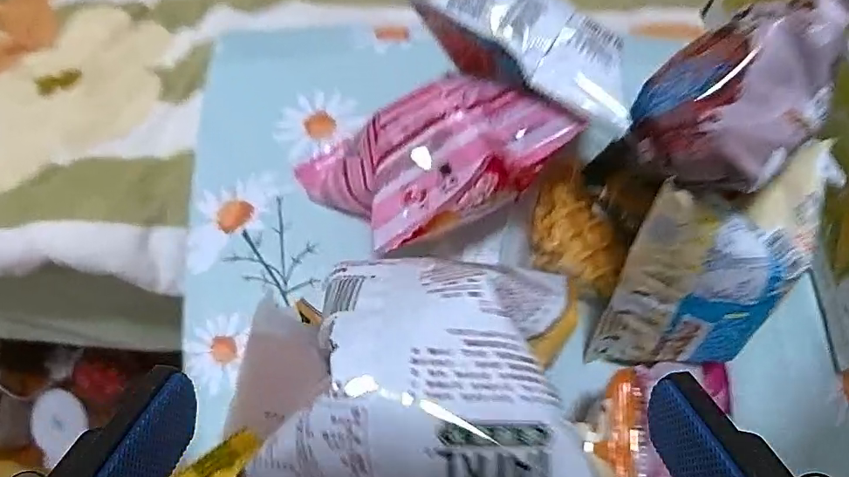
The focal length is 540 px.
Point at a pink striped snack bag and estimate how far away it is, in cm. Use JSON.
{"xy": [455, 149], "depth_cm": 23.1}
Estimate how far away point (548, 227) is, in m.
0.275
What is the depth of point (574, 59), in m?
0.235
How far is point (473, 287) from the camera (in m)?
0.167
